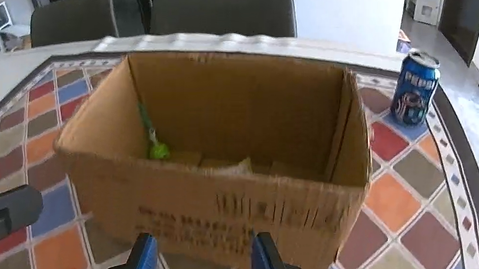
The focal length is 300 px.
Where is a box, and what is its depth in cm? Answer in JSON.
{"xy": [224, 174], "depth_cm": 17.8}
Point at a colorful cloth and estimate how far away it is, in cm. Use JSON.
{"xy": [411, 239], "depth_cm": 27.5}
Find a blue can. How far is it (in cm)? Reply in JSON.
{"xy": [415, 88], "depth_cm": 34.9}
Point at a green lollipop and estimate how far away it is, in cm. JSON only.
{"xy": [158, 151], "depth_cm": 37.5}
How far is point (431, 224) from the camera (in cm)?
28.0
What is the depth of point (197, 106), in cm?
33.3
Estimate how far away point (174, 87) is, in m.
0.322
